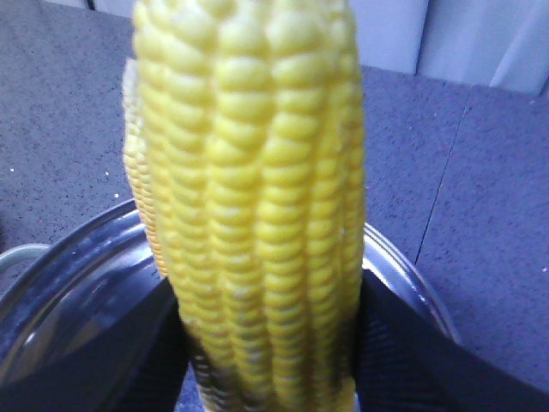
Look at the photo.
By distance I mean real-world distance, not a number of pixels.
Give me the direct distance from the point at x=110, y=286 to the point at x=232, y=16.
Around 22.1cm, point to point.
Looking at this photo, is the point at x=111, y=321 farther from the camera than the point at x=304, y=231? Answer yes or no.
Yes.
How far is the point at x=110, y=286 from where the picture was taken?
Depth: 24.7cm.
Compute the depth of the point at x=153, y=191 in camera coordinates.
Roughly 8.3cm.
What's the depth of the point at x=232, y=16 in this frame?
I'd say 6.2cm.
Please estimate how far the point at x=502, y=141 lies from the point at x=153, y=191.
About 42.1cm, straight-line.
please estimate depth for the point at x=439, y=108
Roughly 45.5cm.
How far apart are the point at x=439, y=108 and the point at x=111, y=321 in real space, point to point?
I'd say 37.8cm.
